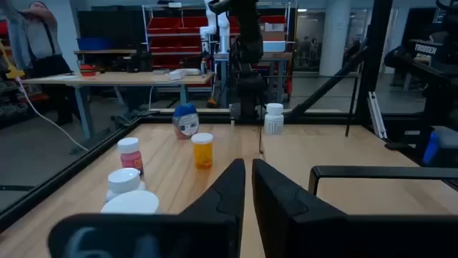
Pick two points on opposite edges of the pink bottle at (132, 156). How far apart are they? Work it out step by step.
Physical size ≈ 3.6 cm
Edges: (121, 159), (140, 155)
Apparent size = √((140 - 121)² + (159 - 155)²) = 19 px
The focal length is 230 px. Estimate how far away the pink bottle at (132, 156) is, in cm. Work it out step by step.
Distance from the camera = focal length · physical size / apparent size = 230 · 3.6 / 19 = 43.6 cm
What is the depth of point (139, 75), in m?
2.701
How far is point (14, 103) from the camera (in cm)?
357.0
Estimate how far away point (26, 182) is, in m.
2.061
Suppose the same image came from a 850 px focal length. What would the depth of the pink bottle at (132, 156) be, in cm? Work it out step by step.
Distance from the camera = focal length · physical size / apparent size = 850 · 3.6 / 19 = 161.1 cm
